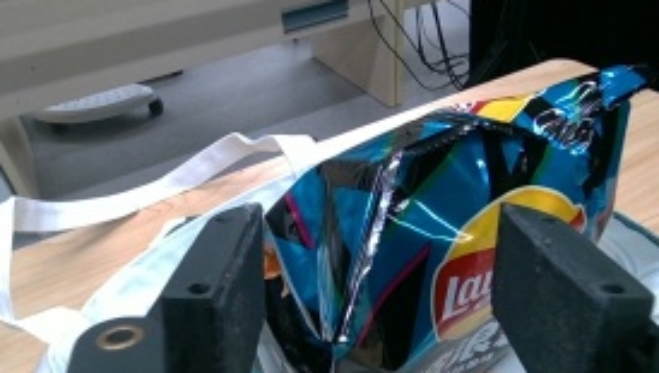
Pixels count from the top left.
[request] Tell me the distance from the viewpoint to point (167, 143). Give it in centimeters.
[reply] 170.6cm
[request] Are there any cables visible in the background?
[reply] Yes, some dark cables hang down in the background.
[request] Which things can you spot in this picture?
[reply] A Lay's chip bag, a pale bag with a white strap, a wooden tabletop, dark cables, a wheeled base, pale furniture and black gripper fingers.
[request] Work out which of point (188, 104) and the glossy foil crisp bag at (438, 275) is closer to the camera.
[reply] the glossy foil crisp bag at (438, 275)
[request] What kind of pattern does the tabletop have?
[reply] It has a light brown wood-grain pattern.
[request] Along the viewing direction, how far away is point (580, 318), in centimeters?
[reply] 7.3cm
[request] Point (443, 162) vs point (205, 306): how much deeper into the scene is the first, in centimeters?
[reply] 7.2cm
